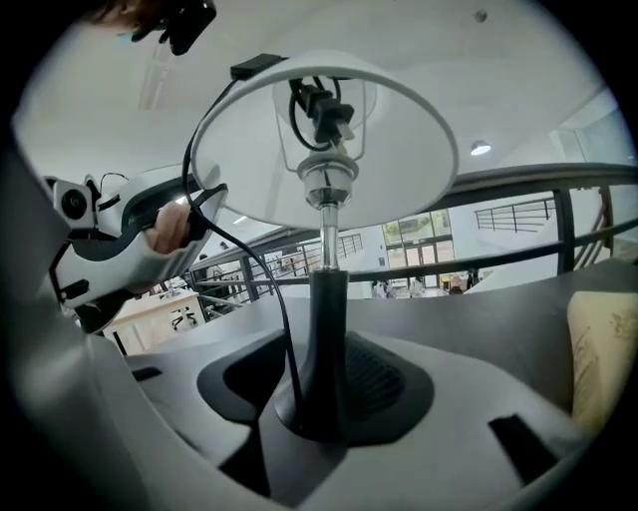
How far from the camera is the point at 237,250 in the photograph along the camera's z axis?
0.816 m

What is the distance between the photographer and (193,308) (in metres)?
0.919

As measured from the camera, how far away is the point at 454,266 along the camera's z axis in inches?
13.58

